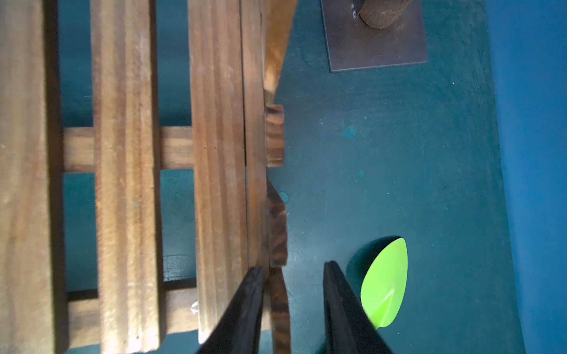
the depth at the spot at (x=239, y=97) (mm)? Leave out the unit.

89

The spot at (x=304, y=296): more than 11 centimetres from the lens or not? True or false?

true

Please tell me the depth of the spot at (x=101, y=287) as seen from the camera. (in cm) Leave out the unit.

8.5

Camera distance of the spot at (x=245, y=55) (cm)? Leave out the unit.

9.0

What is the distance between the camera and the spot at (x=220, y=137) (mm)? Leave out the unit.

87

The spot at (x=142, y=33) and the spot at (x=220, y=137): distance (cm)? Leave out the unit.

5.2

